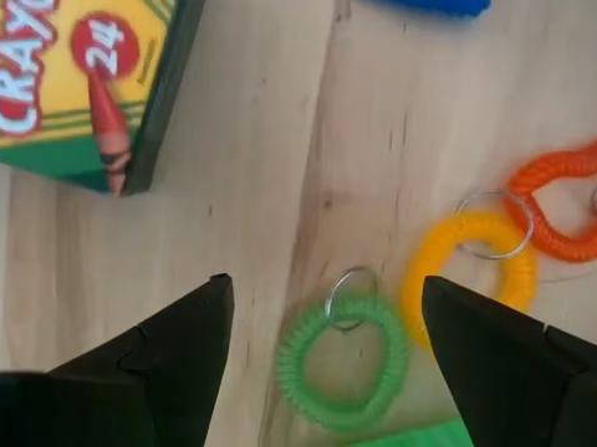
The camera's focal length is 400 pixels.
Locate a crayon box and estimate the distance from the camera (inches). (30, 75), 3.7 inches
